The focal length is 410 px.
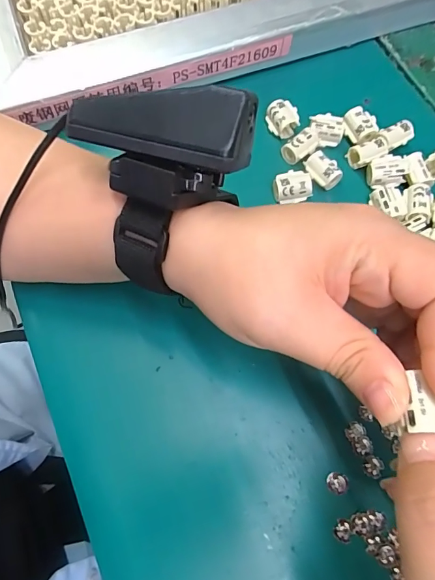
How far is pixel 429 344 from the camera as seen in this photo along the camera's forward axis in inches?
5.25

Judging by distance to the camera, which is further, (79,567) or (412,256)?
(79,567)

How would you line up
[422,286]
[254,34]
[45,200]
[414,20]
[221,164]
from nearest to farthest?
[422,286] → [221,164] → [45,200] → [254,34] → [414,20]

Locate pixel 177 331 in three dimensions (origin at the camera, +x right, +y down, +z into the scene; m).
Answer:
(-0.023, 0.024, 0.233)

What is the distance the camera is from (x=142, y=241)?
17.9 cm

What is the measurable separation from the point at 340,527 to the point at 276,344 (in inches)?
4.47

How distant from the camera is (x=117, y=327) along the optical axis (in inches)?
9.61

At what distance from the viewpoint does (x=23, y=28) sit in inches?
11.57

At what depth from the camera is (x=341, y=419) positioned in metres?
0.216

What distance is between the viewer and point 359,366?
146mm

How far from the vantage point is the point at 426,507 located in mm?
116

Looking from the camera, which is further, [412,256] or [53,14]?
[53,14]

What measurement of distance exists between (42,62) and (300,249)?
0.239 m

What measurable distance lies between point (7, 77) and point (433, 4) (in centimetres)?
29.8

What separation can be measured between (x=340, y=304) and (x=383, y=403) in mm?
38

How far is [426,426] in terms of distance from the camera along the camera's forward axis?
0.135 m

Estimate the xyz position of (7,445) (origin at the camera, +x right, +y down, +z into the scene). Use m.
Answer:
(-0.131, 0.098, 0.246)

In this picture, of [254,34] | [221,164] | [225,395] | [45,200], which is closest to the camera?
[221,164]

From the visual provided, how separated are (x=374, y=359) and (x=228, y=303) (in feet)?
0.182

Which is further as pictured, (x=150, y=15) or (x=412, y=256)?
(x=150, y=15)

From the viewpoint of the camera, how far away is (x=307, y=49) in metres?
0.309

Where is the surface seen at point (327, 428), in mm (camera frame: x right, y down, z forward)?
(58, 74, 216)

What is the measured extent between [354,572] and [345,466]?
0.157ft
